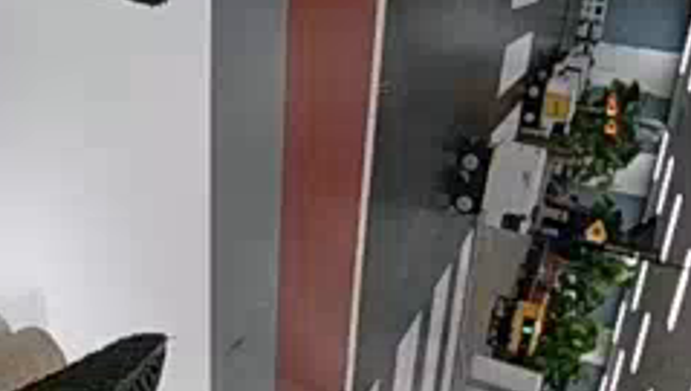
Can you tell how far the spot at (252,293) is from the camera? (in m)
2.41 metres.
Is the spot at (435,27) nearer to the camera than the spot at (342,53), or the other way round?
The spot at (342,53).
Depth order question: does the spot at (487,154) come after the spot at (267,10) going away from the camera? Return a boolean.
True
